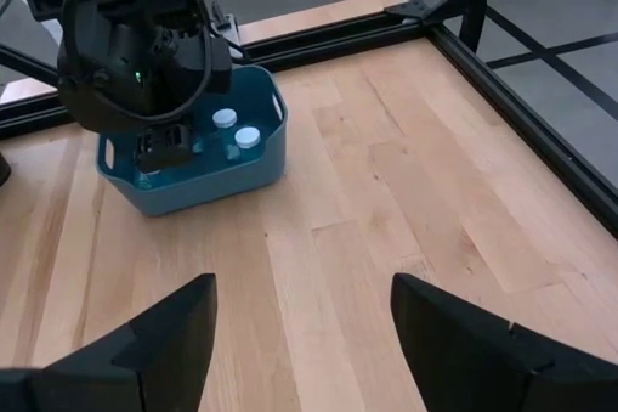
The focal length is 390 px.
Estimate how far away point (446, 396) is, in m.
0.080
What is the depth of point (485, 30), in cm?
209.3
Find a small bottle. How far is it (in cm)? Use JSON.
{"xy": [224, 117], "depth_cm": 46.2}
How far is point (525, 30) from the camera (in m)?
2.031
